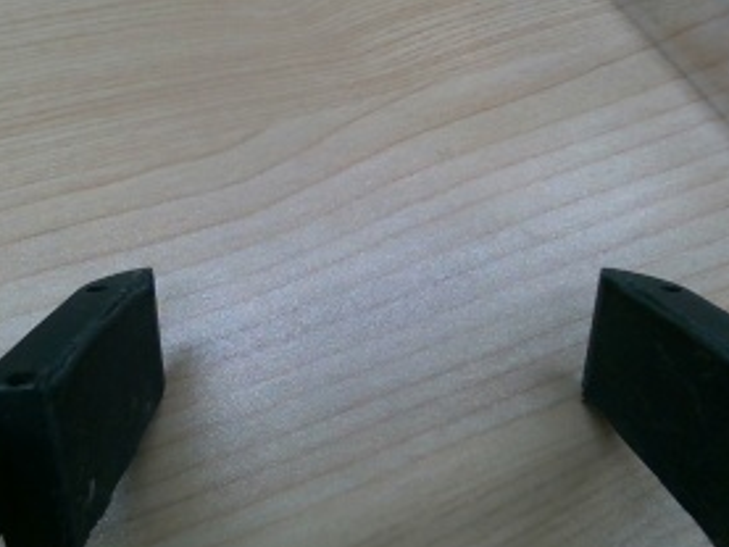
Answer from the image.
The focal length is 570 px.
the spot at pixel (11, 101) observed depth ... 13.3 centimetres
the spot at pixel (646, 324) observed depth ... 8.2 centimetres
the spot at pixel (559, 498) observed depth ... 10.5 centimetres
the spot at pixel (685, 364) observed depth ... 7.5 centimetres
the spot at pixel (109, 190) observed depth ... 12.4 centimetres
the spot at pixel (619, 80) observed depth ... 15.1 centimetres
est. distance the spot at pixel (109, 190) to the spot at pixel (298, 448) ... 7.1 centimetres
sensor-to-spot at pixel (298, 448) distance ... 10.4 centimetres
